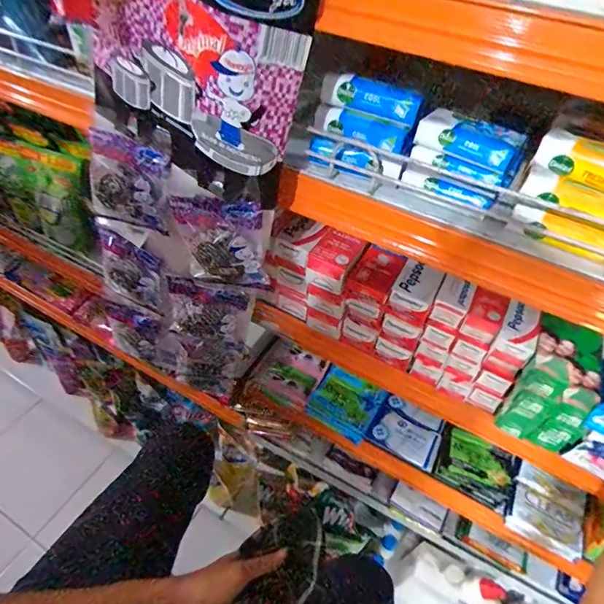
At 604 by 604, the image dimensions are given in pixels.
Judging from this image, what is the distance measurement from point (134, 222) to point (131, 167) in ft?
0.196

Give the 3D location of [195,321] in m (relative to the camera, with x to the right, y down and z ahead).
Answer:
(-0.126, 0.023, 0.482)

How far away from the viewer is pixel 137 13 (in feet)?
1.022

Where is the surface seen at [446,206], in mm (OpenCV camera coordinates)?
(126, -84, 355)

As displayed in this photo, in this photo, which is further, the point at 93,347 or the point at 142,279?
the point at 93,347

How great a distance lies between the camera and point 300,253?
45.0cm

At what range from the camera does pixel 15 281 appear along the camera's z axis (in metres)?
1.222

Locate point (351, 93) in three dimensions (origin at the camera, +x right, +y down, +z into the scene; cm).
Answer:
(4.3, -17.9, 35.0)

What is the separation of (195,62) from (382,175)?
17.3 cm

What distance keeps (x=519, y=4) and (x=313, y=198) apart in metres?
0.206

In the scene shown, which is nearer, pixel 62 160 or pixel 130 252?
pixel 130 252

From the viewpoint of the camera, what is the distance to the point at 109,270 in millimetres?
509

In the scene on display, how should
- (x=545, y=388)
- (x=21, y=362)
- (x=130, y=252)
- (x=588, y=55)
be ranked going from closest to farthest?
1. (x=588, y=55)
2. (x=545, y=388)
3. (x=130, y=252)
4. (x=21, y=362)

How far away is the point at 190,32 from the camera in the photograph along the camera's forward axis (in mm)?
292

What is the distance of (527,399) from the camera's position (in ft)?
1.268

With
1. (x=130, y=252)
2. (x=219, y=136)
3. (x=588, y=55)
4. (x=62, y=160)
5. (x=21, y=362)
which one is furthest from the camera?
(x=21, y=362)

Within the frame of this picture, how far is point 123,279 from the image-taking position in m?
0.509

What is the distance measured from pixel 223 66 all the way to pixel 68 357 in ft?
3.607

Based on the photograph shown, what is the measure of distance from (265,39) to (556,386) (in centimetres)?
36.8

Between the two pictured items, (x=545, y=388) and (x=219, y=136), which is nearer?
(x=219, y=136)

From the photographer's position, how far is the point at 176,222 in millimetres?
394

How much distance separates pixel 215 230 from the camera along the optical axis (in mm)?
384

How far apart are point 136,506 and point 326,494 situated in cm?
38.3
